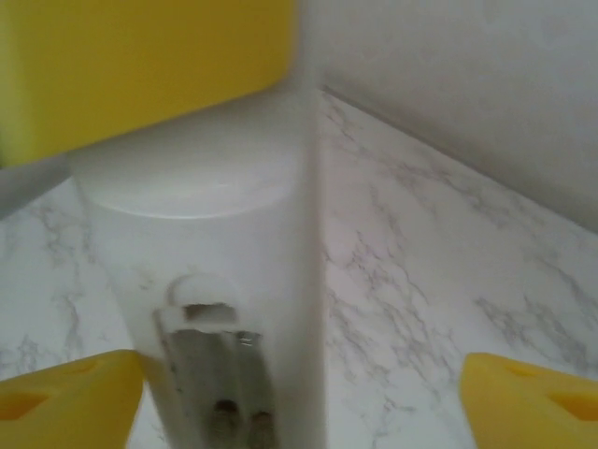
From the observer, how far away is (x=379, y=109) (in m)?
0.59

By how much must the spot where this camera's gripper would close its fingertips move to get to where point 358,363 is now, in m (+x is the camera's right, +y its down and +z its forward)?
(0.061, 0.104, 0.285)

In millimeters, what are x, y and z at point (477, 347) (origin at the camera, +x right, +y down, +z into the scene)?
(185, 123, 376)

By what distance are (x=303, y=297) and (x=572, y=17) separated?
0.41 meters

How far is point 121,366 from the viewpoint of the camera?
83 mm

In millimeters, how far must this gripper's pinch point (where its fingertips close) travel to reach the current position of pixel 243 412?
20

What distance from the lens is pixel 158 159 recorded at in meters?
0.06

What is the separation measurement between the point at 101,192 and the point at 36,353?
45.7 centimetres

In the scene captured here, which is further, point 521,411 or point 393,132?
point 393,132

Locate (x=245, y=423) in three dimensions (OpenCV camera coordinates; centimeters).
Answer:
(-1.4, 5.2, 9.8)

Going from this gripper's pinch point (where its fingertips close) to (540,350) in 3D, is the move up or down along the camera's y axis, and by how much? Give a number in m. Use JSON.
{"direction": "down", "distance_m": 0.088}

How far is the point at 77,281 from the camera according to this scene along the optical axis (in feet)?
1.51

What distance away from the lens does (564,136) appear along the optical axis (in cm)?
40.9

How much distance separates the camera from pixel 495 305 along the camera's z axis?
1.309 feet

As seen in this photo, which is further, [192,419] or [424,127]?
[424,127]

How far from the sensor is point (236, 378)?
3.57 inches

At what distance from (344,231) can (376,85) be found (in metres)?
0.26

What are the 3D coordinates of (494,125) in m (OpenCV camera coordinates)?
(0.249, -0.129, 0.464)

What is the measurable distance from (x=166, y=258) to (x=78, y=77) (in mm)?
38

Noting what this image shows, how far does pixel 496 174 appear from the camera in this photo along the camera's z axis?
1.665ft

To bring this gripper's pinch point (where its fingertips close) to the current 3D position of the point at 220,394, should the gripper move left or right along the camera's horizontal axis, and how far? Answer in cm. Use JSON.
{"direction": "left", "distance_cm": 2.1}

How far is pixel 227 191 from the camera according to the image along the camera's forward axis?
0.07 metres

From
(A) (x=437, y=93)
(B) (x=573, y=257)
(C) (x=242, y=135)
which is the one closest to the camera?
(C) (x=242, y=135)

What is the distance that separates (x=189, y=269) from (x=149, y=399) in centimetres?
36.9

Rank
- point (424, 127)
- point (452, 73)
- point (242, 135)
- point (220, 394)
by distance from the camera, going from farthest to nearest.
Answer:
point (424, 127) > point (452, 73) > point (220, 394) > point (242, 135)

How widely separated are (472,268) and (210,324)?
41.0 cm

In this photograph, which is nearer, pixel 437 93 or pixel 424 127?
pixel 437 93
